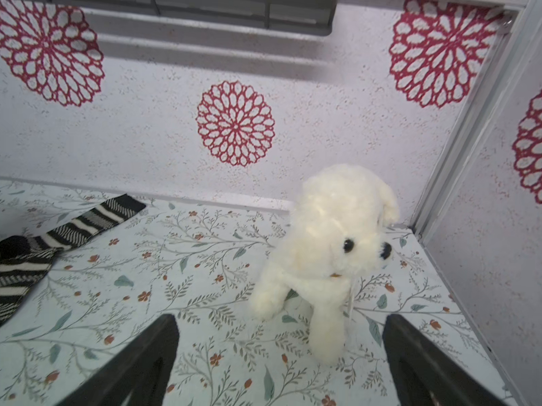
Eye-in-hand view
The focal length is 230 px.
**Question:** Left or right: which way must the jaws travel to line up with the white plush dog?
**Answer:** Right.

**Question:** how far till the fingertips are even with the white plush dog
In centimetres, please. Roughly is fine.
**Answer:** ~10 centimeters.

